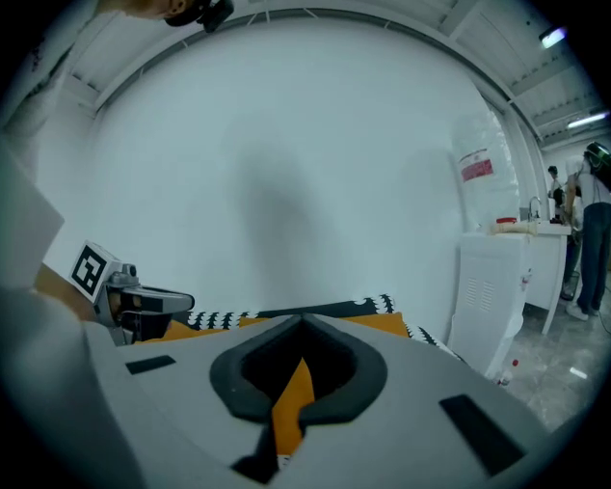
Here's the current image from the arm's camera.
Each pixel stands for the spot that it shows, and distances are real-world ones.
**How far are pixel (241, 157) and pixel (244, 153) from each other? Reply in plain English.**
Approximately 1.9 cm.

**Depth of pixel (304, 149) from the viewer? Reply in plain English.**
Maybe 47.9 cm.

**Work out how far pixel (174, 218) is from pixel (304, 149). Reply in plain English.**
It comes to 59.3 cm.

